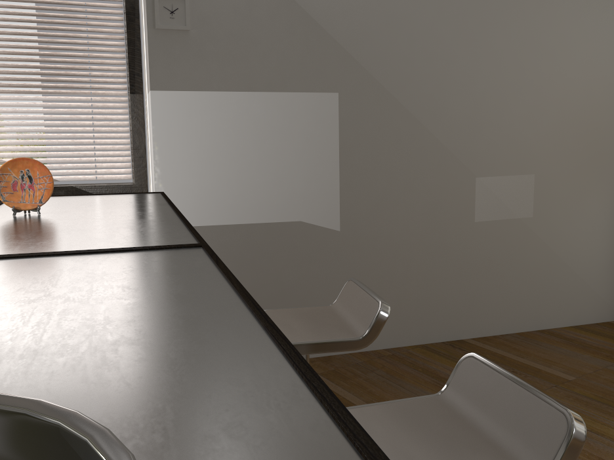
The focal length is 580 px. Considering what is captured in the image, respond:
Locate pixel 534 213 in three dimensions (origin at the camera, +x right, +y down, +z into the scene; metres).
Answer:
(1.59, -0.12, 4.05)

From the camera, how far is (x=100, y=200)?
2409 millimetres

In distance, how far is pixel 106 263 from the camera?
47.0 inches

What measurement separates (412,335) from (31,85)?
279cm

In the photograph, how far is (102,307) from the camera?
0.88 meters

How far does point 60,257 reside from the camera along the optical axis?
4.12 feet

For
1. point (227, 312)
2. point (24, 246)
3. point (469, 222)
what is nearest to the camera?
point (227, 312)

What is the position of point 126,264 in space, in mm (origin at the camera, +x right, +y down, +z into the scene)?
(-367, 70, 1180)

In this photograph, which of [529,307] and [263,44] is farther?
[529,307]

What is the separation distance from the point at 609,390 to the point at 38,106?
3.55 meters

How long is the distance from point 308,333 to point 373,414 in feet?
1.94

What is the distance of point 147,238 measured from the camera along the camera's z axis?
4.86 feet

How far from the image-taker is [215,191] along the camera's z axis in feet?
11.0

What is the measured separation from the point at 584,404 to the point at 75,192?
3038mm

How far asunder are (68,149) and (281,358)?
3.07 meters

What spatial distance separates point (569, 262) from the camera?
4211mm

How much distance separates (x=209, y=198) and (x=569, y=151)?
252 centimetres

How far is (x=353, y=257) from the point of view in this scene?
12.1 feet

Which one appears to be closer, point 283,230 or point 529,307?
point 283,230

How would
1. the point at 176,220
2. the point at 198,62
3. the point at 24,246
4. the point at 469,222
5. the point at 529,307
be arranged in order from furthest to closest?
1. the point at 529,307
2. the point at 469,222
3. the point at 198,62
4. the point at 176,220
5. the point at 24,246

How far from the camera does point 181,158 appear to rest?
129 inches

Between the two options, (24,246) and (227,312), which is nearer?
(227,312)

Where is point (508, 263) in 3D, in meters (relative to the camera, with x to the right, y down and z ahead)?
(1.40, 0.23, 4.05)
